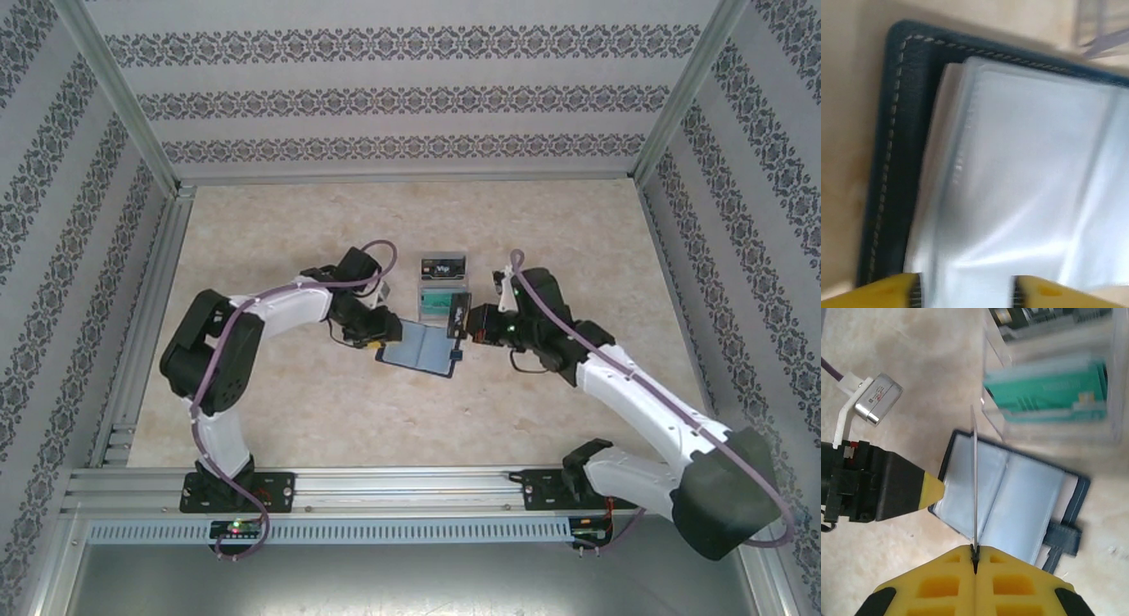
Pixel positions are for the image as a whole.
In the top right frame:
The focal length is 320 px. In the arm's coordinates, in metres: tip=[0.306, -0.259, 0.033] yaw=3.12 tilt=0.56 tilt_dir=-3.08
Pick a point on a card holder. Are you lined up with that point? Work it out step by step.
Card holder: at (1036, 193)
Where the gripper would land: (953, 273)
Error right in the image ≈ 0.031 m
Error up in the image ≈ 0.020 m
Image right, in the arm's axes = (cos(yaw), sin(yaw)) = (cos(3.12), sin(3.12)) = (-1.000, 0.022)
Image up, in the arm's axes = (-sin(yaw), cos(yaw)) = (-0.022, -1.000)
Move = error right × image right + error up × image up = 0.031 × (-1.000, 0.022) + 0.020 × (-0.022, -1.000) = (-0.031, -0.019) m
Target = tip + move = (0.306, -0.259) + (-0.031, -0.019) = (0.275, -0.278) m
Length of the move = √((-0.031)² + (-0.019)²) = 0.036 m
Lined up (within 0.02 m)? 0.036 ≥ 0.02, so no
